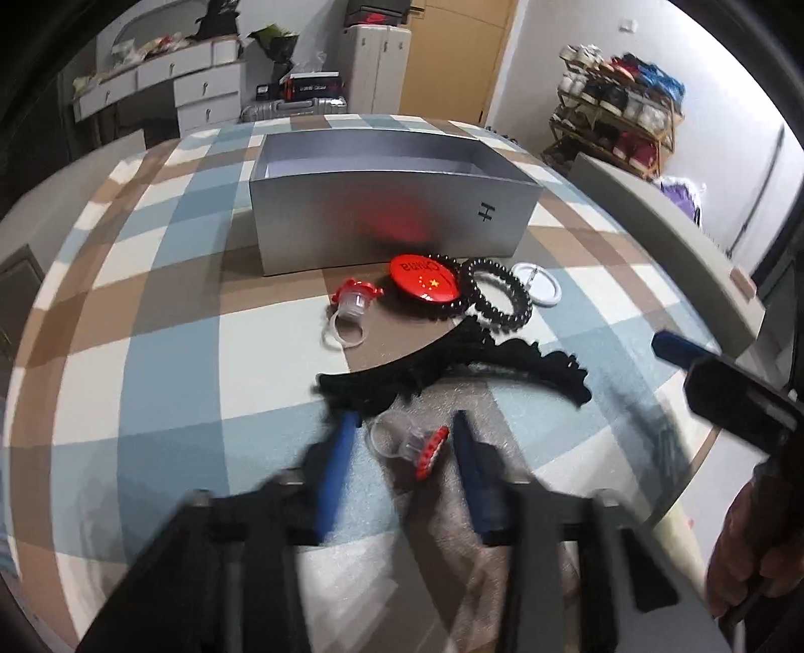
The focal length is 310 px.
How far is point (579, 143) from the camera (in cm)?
121.2
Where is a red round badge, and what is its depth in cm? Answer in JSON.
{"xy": [422, 277], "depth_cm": 16.9}
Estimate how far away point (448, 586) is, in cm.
9.1
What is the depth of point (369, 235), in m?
0.175
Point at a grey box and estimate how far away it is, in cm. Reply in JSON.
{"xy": [336, 198], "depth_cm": 14.8}
